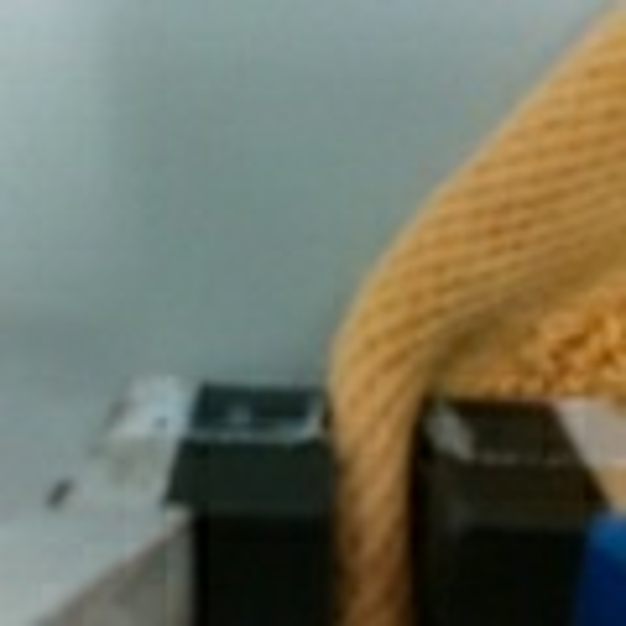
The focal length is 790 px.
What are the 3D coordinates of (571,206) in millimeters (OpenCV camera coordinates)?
(15, -9, 53)

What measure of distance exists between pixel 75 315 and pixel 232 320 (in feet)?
0.040

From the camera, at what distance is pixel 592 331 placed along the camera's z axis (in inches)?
2.34

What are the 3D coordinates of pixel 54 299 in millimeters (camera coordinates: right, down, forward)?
(-22, -3, 61)

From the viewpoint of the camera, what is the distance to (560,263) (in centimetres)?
5.5

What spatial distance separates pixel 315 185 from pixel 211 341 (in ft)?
0.049

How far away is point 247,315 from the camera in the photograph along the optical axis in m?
0.062

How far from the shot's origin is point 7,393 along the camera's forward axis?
6.4 centimetres

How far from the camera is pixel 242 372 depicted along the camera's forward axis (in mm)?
63

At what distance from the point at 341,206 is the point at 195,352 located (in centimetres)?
1.6

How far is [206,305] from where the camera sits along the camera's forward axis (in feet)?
0.202

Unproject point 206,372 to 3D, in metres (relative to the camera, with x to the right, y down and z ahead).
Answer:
(-0.011, 0.003, 0.063)

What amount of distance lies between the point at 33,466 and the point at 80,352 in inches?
0.45

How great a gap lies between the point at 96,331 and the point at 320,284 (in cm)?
1.8

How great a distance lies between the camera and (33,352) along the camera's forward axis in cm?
6.3

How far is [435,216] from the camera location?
0.053m

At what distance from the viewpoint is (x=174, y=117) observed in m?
0.057
